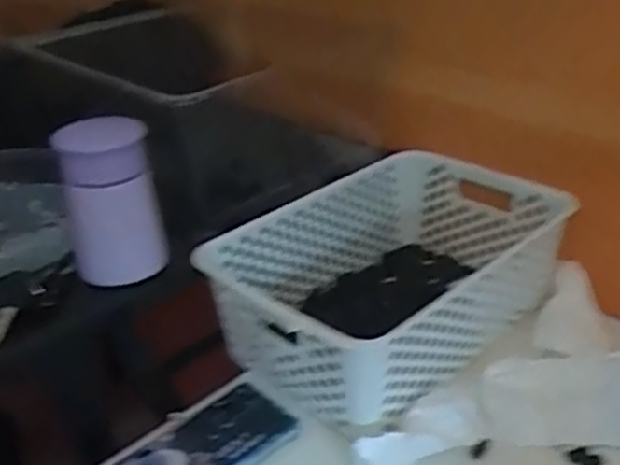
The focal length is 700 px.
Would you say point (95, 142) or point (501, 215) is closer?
point (95, 142)

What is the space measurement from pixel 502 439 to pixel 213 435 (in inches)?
9.06

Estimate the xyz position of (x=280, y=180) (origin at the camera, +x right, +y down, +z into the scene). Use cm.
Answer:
(-3.4, -6.0, 81.7)

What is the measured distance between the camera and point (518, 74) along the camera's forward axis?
2.853 feet

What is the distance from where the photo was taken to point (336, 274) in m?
0.74

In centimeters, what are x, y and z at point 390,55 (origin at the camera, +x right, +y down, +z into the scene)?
(9.4, -20.6, 81.5)

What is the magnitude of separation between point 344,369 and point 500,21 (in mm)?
518

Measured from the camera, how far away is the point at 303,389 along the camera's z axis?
566 mm

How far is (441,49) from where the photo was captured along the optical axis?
2.732 ft

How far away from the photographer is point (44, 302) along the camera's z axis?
57.7 cm

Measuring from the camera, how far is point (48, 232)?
0.68 m

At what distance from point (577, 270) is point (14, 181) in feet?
2.05

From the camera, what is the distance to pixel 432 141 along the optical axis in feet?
2.92

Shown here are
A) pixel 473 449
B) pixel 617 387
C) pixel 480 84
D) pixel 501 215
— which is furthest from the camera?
pixel 480 84

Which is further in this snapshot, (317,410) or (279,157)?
(279,157)

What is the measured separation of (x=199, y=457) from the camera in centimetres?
54.0

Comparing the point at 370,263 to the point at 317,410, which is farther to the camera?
the point at 370,263

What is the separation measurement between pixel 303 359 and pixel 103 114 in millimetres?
274

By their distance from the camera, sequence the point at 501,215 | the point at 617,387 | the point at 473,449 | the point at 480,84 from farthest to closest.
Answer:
1. the point at 480,84
2. the point at 501,215
3. the point at 617,387
4. the point at 473,449

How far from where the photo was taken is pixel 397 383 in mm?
535

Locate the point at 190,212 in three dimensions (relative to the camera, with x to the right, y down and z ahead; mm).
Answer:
(-109, -18, 644)

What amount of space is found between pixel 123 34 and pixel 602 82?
0.66 m

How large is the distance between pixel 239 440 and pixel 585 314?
0.35 m
